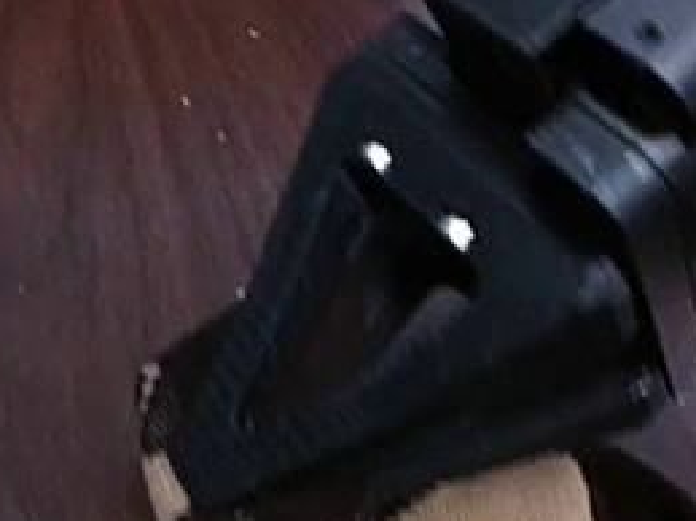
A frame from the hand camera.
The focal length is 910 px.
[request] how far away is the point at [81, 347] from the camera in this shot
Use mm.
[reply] 185 mm
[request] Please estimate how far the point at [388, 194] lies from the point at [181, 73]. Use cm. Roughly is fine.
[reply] 13 cm
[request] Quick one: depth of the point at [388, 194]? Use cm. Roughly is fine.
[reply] 15 cm
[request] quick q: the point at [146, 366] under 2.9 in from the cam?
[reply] no
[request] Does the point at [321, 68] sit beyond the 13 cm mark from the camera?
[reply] yes
